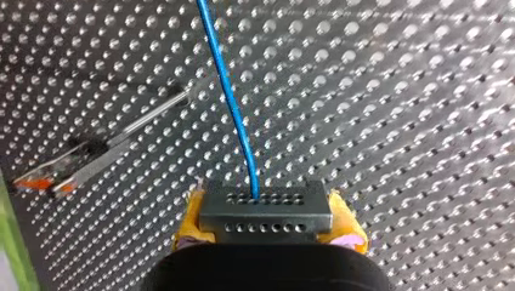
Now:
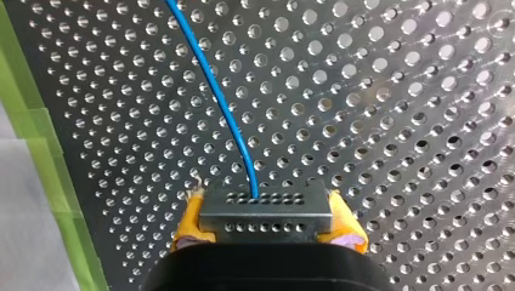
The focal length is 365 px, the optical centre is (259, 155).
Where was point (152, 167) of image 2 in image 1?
[71, 205]
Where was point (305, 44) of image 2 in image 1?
[186, 167]
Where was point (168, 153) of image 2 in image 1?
[84, 199]
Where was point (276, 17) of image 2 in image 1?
[168, 145]
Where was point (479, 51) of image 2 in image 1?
hidden
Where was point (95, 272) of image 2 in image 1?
[21, 257]
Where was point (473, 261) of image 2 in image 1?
out of view
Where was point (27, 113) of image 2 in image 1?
out of view
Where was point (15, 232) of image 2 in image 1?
out of view
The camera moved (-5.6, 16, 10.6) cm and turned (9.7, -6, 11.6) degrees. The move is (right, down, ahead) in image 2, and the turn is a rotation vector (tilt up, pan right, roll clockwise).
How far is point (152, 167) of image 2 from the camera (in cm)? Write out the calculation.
In image 1: (71, 205)
Lens distortion: small
Corrected for the turn = (71, 205) rotated by (-9.7, 6, -11.6) degrees = (129, 300)
Parallax in y = 300 - 167 = 133 px
Pixels from centre = 300 - 155 = 145 px
Depth = (focal length × move down - pixels from centre × move ahead) / parallax = (365 × 16 - 145 × 10.6) / 133 = (5840 - 1537) / 133 = 4303 / 133 = 32.4 cm
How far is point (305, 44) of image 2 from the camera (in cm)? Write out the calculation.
In image 1: (186, 167)
Lens distortion: small
Corrected for the turn = (186, 167) rotated by (-9.7, 6, -11.6) degrees = (234, 240)
Parallax in y = 240 - 44 = 196 px
Pixels from centre = 240 - 155 = 85 px
Depth = (focal length × move down - pixels from centre × move ahead) / parallax = (365 × 16 - 85 × 10.6) / 196 = (5840 - 901) / 196 = 4939 / 196 = 25.2 cm
